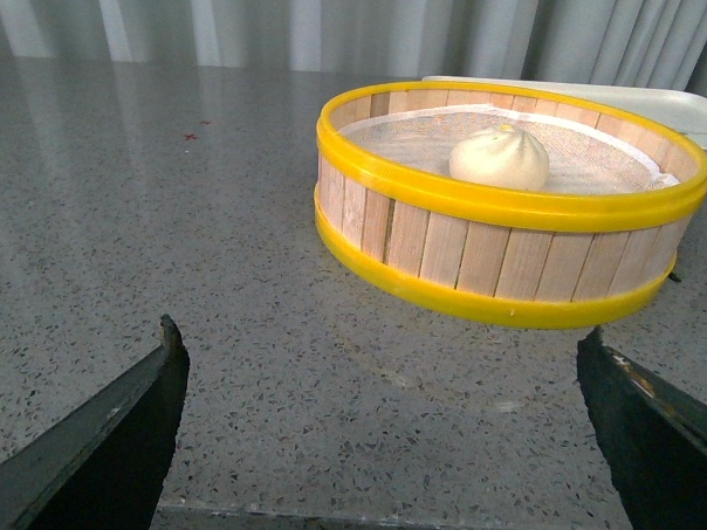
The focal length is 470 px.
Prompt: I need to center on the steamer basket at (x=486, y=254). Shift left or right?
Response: Right.

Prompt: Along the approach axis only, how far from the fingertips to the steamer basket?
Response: Around 4.0 inches.

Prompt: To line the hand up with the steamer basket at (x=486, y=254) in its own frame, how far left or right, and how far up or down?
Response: Right 2.3 inches, then down 1.3 inches.

